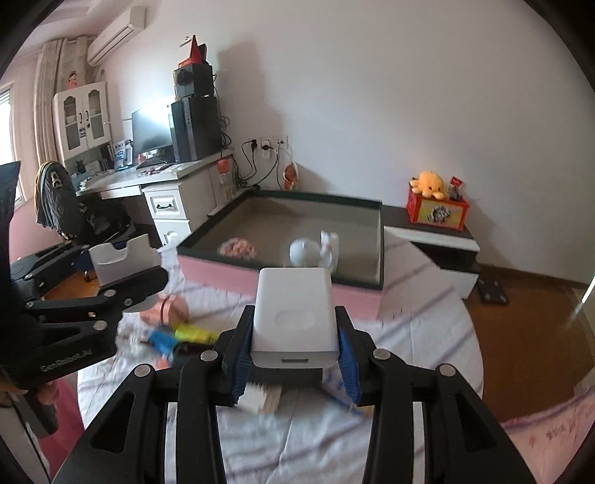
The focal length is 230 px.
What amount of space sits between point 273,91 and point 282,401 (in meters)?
1.398

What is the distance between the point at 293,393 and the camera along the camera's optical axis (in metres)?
0.186

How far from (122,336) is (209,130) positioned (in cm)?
123.9

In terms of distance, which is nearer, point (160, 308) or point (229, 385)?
point (229, 385)

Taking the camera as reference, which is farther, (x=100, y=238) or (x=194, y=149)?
(x=100, y=238)

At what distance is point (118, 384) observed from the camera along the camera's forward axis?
0.571ft

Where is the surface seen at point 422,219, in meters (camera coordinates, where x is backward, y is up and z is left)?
(-1.056, 0.187, -0.680)

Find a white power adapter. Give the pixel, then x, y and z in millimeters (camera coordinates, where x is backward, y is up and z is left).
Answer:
[296, 317], at (-104, -29, -2)

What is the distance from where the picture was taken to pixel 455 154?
0.969 metres

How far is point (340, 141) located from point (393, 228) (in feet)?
1.845

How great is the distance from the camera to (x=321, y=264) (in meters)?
0.305

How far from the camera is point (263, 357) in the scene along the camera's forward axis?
95 millimetres

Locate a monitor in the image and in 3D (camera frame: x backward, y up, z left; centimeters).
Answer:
(153, 130), at (-123.0, 87.9, 99.3)

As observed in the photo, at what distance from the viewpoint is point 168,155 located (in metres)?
1.318

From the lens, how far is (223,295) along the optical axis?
30.0 centimetres

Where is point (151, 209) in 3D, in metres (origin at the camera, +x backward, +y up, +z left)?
(-1.086, 0.255, 0.784)

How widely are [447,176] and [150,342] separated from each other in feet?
4.822

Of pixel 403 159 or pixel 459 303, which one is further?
pixel 403 159

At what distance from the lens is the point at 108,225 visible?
136.5 cm

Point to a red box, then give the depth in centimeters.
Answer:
(437, 205), 98.4 centimeters
